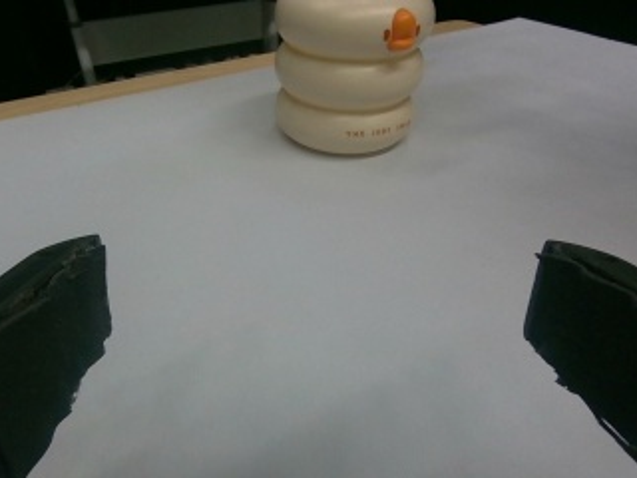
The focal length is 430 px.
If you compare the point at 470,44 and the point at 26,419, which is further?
the point at 470,44

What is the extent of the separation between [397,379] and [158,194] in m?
0.177

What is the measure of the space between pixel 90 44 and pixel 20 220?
5.009ft

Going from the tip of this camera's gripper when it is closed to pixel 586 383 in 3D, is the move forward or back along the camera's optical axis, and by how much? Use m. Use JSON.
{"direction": "back", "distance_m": 0.033}

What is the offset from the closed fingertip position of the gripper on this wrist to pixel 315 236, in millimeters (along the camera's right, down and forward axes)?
(-1, -9, 126)

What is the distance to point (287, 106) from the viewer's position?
30.4cm

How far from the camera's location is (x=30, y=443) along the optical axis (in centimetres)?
6.1

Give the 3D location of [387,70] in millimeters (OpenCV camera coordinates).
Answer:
(41, -103, 271)

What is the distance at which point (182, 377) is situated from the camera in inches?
6.55

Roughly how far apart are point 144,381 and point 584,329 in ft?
0.485

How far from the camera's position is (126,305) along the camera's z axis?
192 millimetres

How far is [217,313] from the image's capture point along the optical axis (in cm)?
19.3

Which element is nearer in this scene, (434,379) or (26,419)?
(26,419)

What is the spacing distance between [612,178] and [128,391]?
319 mm

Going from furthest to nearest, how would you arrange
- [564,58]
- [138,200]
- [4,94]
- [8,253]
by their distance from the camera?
[4,94] > [564,58] > [138,200] > [8,253]

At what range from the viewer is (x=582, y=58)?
1.628ft

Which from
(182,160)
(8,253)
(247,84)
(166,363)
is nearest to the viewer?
(166,363)

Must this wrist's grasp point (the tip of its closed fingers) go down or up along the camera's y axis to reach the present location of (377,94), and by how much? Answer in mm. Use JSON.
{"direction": "up", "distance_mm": 99}

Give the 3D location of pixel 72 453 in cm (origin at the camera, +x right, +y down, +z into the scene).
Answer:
(-8.5, 7.4, 14.0)

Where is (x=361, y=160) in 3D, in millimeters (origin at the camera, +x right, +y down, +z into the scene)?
(29, -55, 306)

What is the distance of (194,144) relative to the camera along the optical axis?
1.023ft

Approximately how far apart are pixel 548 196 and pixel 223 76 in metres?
0.305

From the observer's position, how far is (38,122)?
0.328 meters

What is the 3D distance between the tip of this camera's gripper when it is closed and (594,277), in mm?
60

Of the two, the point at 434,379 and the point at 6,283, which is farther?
the point at 434,379

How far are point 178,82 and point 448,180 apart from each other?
0.290 m

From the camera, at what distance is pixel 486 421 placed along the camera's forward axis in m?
0.164
